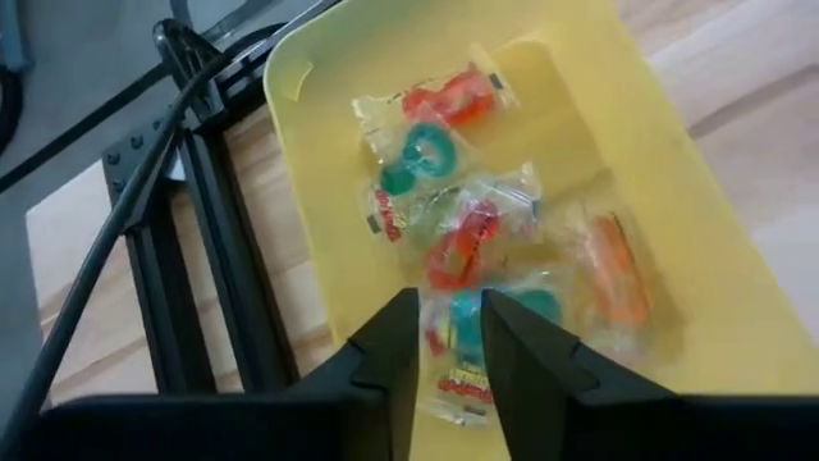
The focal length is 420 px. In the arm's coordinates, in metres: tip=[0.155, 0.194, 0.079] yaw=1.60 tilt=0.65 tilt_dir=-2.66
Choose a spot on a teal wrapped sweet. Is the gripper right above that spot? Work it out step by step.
Teal wrapped sweet: pixel (467, 319)
Where the gripper would land: (495, 315)
Offset right in the picture ≈ -0.008 m
Offset up in the picture ≈ -0.002 m
Picture right, in the arm's axes = (cos(yaw), sin(yaw)) = (cos(1.60), sin(1.60)) = (-0.029, 1.000)
Picture up, in the arm's axes = (-sin(yaw), cos(yaw)) = (-1.000, -0.029)
Move = offset right · picture right + offset up · picture up = -0.008 · (-0.029, 1.000) + (-0.002) · (-1.000, -0.029) = (0.002, -0.008) m
New position = tip + move = (0.155, 0.194) + (0.002, -0.008) = (0.157, 0.186) m
Length of the move = √(0.002² + (-0.008)²) = 0.008 m
Lined up (within 0.02 m)? 0.008 < 0.02, so yes
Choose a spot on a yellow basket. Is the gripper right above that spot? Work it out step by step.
Yellow basket: pixel (666, 192)
Where the gripper would land: (495, 315)
Offset right in the picture ≈ 0.074 m
Offset up in the picture ≈ 0.049 m
Picture right, in the arm's axes = (cos(yaw), sin(yaw)) = (cos(1.60), sin(1.60)) = (-0.029, 1.000)
Picture up, in the arm's axes = (-sin(yaw), cos(yaw)) = (-1.000, -0.029)
Move = offset right · picture right + offset up · picture up = 0.074 · (-0.029, 1.000) + 0.049 · (-1.000, -0.029) = (-0.051, 0.073) m
New position = tip + move = (0.155, 0.194) + (-0.051, 0.073) = (0.104, 0.267) m
Length of the move = √((-0.051)² + 0.073²) = 0.089 m
Lined up (within 0.02 m)? 0.089 ≥ 0.02, so no
